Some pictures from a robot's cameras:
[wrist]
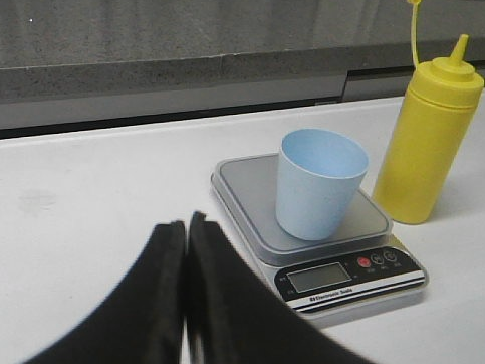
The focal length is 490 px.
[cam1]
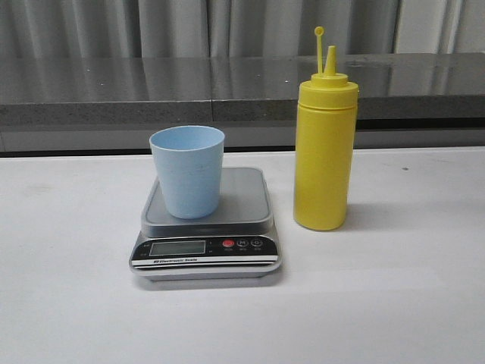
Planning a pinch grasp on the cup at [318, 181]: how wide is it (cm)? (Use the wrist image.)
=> 6.9
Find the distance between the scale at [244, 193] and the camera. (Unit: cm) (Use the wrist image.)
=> 50.6
